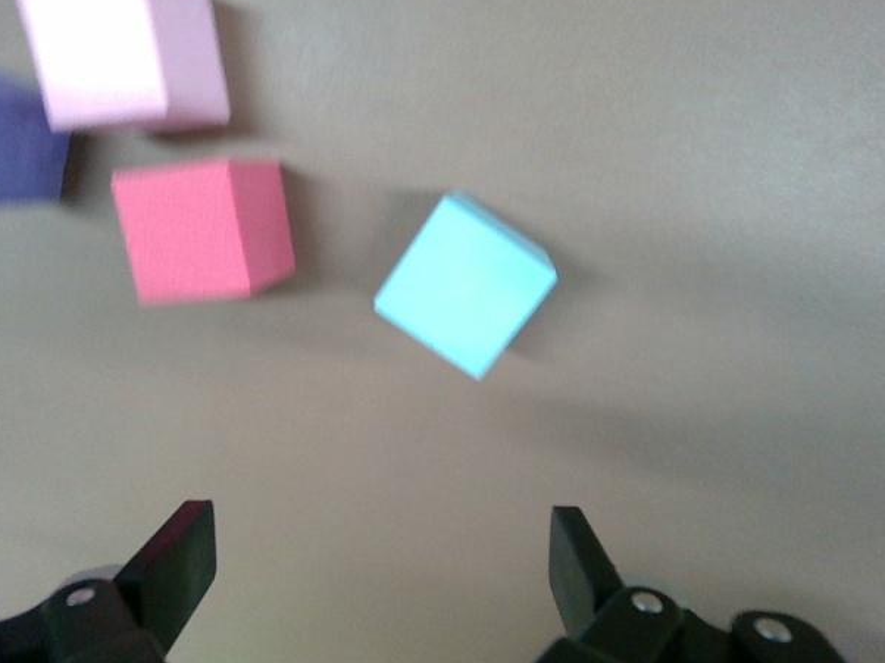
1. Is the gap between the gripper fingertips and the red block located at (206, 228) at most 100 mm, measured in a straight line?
No.
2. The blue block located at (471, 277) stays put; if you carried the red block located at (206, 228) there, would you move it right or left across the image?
Right.
